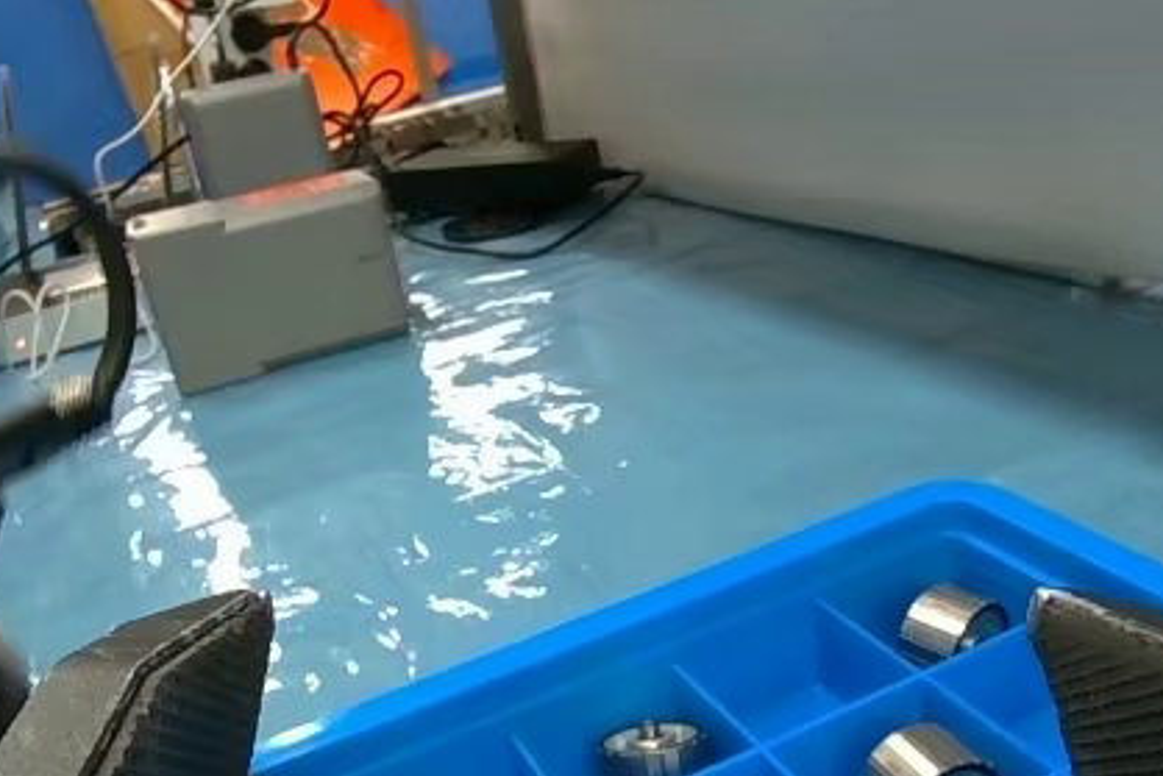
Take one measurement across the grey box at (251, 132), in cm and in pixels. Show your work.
Real size ≈ 10.5 cm
Edges: (194, 147), (318, 116)
Size in the image = √((318 - 194)² + (147 - 116)²) = 128 px
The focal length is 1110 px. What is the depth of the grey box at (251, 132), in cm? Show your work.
Depth = focal length · real size / size in the image = 1110 · 10.5 / 128 = 91.1 cm
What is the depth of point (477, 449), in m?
0.61
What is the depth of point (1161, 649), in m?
0.08
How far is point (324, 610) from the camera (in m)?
0.48
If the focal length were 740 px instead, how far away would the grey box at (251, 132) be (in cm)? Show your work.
Depth = focal length · real size / size in the image = 740 · 10.5 / 128 = 60.7 cm
